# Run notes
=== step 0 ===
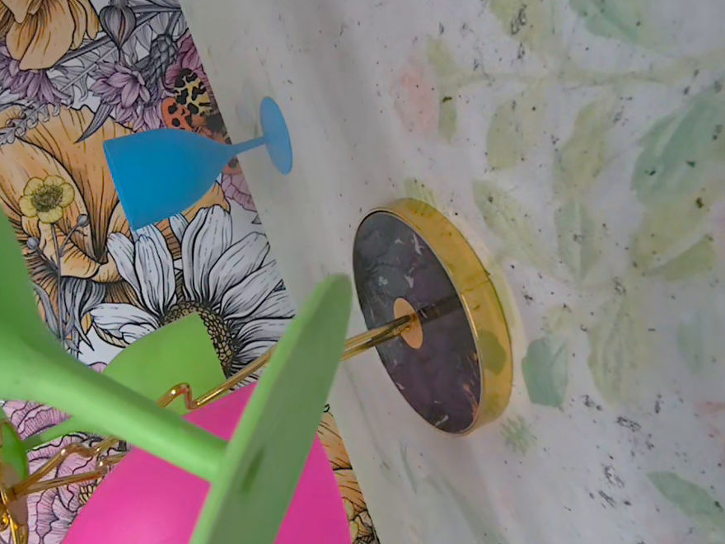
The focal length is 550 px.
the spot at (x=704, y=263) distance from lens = 21.6 cm
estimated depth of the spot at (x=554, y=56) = 24.3 cm
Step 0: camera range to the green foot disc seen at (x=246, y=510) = 8.2 cm
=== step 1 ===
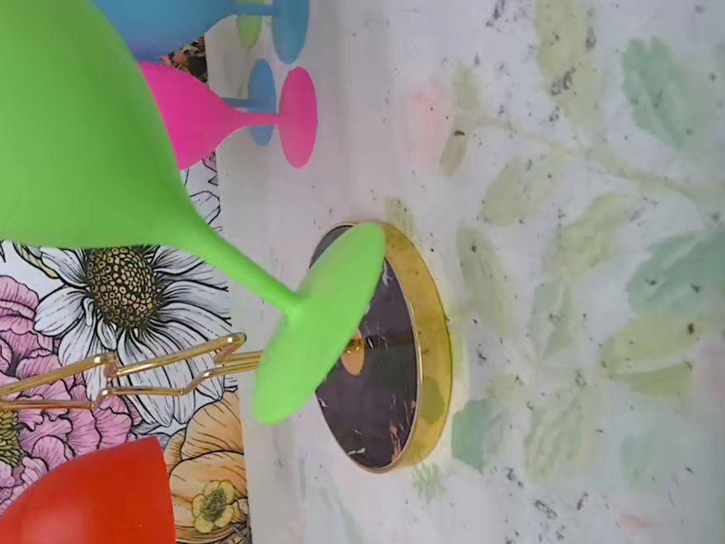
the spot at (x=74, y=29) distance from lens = 14.0 cm
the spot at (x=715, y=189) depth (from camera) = 19.6 cm
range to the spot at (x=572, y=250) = 24.4 cm
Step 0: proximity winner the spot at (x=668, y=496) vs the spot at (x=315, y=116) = The spot at (x=668, y=496)
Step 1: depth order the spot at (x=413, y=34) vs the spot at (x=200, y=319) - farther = The spot at (x=200, y=319)
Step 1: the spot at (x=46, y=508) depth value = 31.7 cm
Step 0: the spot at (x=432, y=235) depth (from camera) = 34.0 cm
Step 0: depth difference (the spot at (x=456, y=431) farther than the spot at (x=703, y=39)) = 18.7 cm
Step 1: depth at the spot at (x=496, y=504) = 29.5 cm
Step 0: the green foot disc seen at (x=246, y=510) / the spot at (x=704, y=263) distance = 19.6 cm
